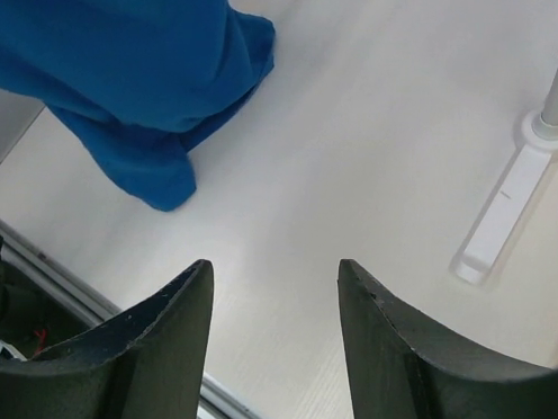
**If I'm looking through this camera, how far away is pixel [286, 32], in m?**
around 0.625 m

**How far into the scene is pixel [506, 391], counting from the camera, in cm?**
around 4.3 cm

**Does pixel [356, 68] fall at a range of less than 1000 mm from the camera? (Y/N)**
Y

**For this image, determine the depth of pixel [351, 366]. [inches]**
around 4.8 in

